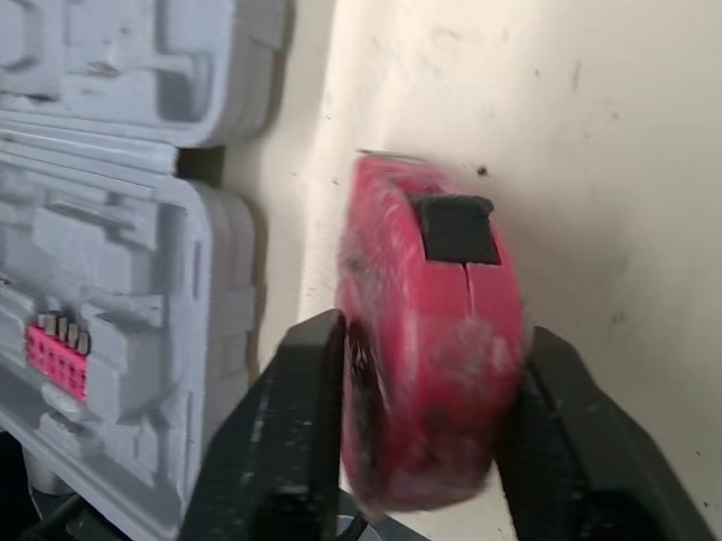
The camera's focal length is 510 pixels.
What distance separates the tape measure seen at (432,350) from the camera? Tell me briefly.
The tape measure seen at (432,350) lies at roughly 65 mm from the camera.
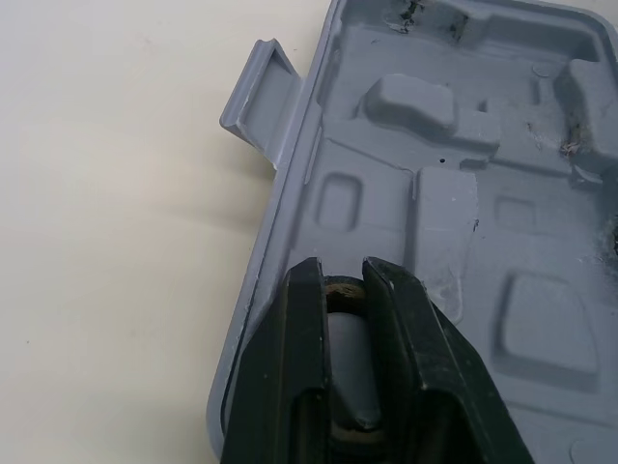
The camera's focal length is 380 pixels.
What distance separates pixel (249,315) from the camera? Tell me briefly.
Pixel (249,315) lies at roughly 91 mm from the camera.
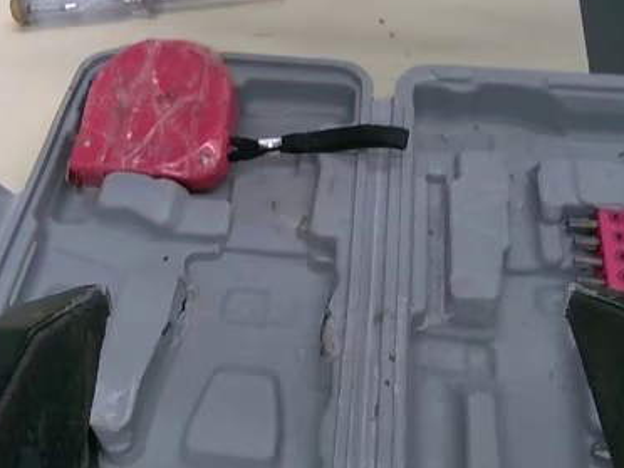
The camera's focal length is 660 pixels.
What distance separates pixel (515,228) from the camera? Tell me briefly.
Pixel (515,228) lies at roughly 228 mm from the camera.
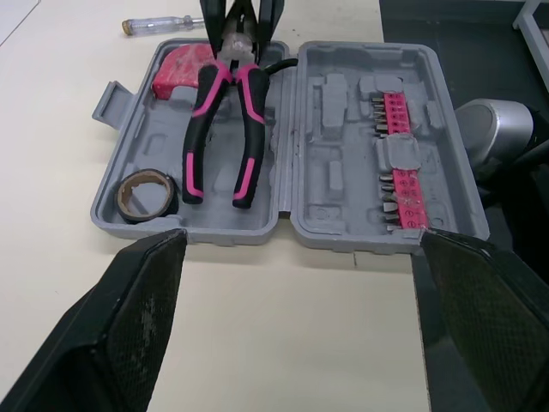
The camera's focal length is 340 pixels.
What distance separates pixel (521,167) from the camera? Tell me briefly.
Pixel (521,167) lies at roughly 357 mm from the camera.
